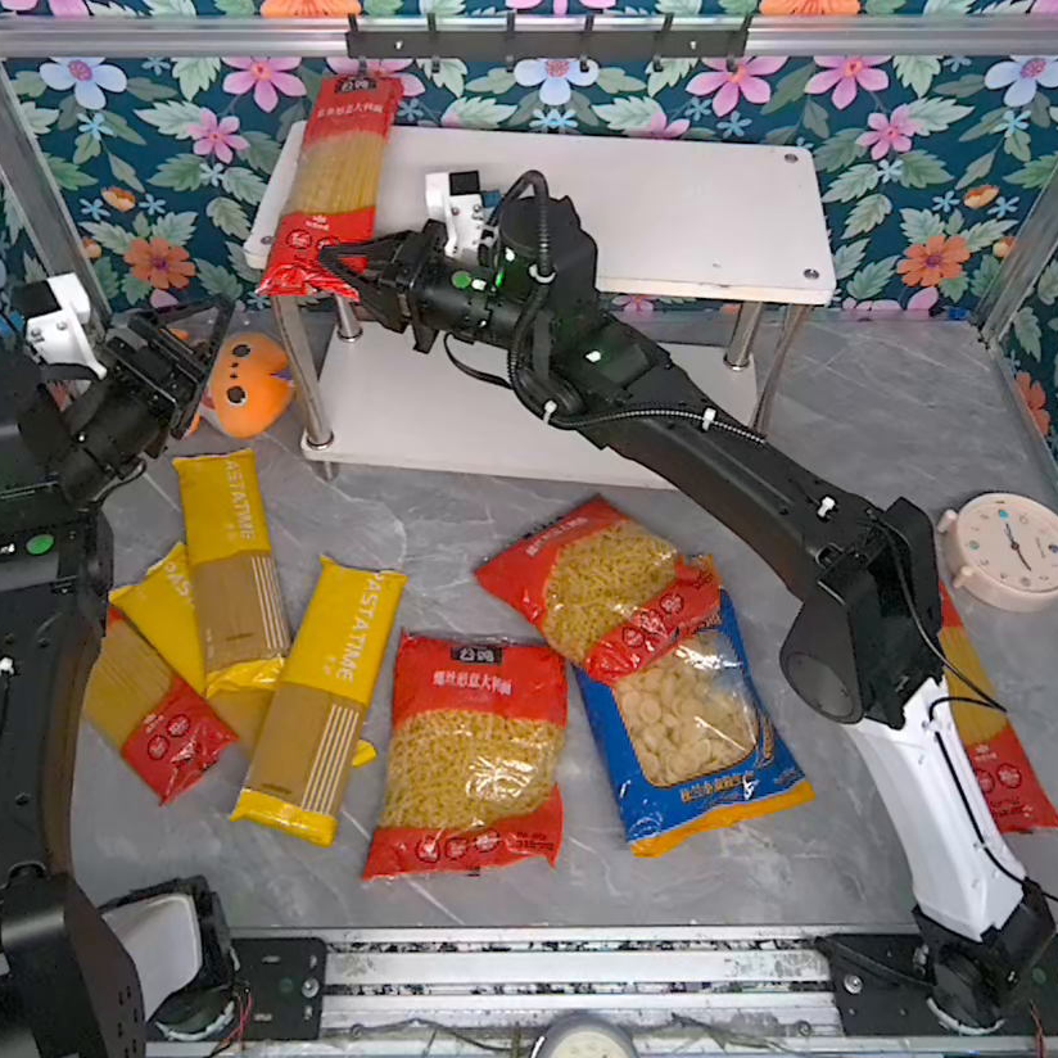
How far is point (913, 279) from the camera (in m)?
1.22
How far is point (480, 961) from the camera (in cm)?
77.7
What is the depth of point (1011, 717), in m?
0.89
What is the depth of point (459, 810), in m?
0.82
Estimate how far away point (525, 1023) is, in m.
0.74
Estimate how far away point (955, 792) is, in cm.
62.4
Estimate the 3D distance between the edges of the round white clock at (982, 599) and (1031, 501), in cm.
13.6
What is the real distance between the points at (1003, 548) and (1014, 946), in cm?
43.9
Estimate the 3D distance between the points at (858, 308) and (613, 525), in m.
0.53
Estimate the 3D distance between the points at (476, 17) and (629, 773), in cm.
74.2
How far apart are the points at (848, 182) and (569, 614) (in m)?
0.62
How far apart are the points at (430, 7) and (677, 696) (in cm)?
71.2
